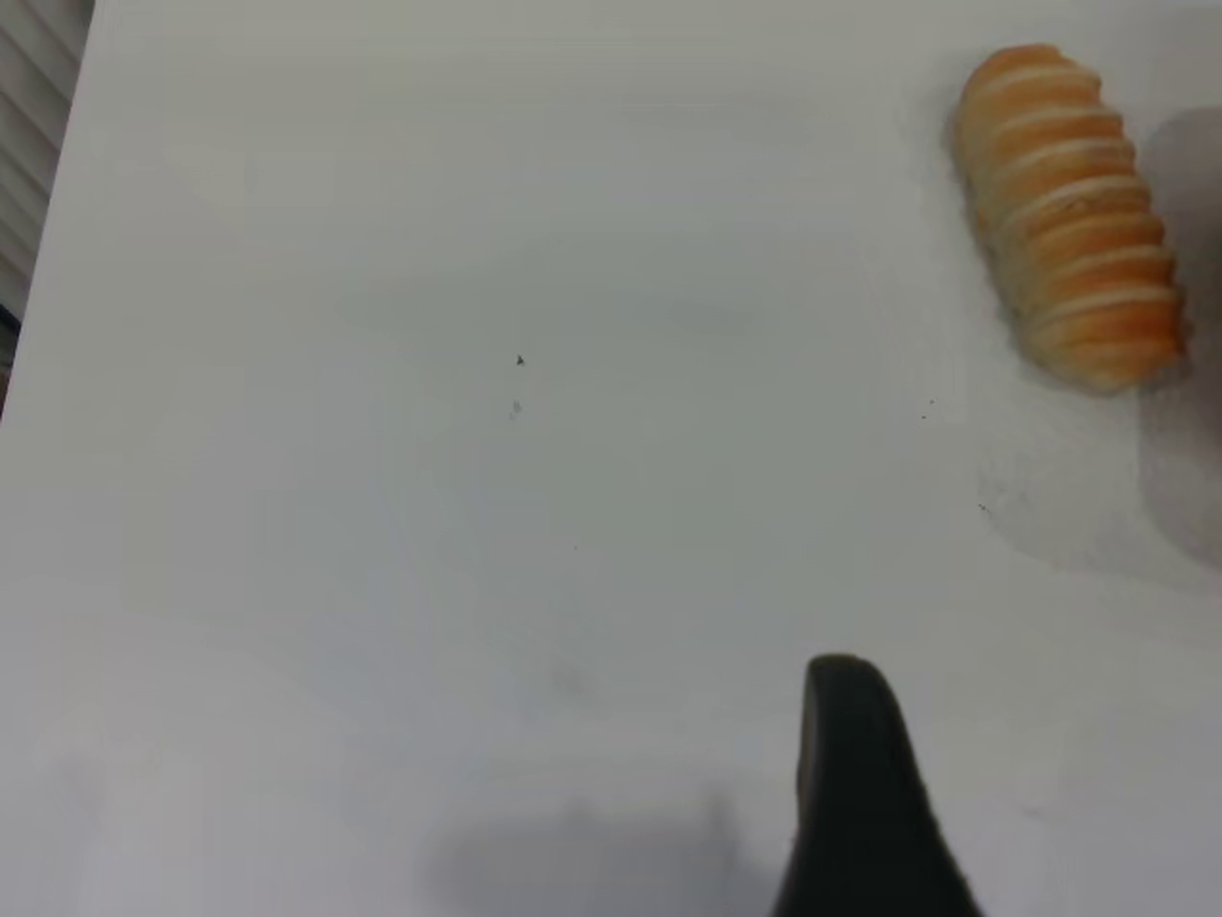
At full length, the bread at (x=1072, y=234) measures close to 14.5 centimeters.
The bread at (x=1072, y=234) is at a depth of 44.3 centimeters.
